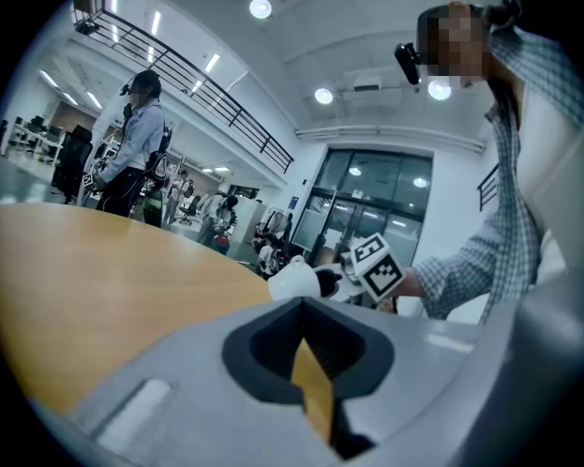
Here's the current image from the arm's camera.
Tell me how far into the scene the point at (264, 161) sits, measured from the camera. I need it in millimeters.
I'd say 3643 mm.
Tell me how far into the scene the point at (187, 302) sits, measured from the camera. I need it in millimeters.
I'd say 270 mm.
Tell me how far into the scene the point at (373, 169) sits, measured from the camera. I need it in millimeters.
I'd say 3266 mm.
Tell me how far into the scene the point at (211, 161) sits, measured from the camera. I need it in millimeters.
I'd say 3965 mm.
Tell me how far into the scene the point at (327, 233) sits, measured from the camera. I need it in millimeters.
I'd say 3613 mm.
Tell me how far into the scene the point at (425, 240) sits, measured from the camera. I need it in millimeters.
I'd say 2276 mm.
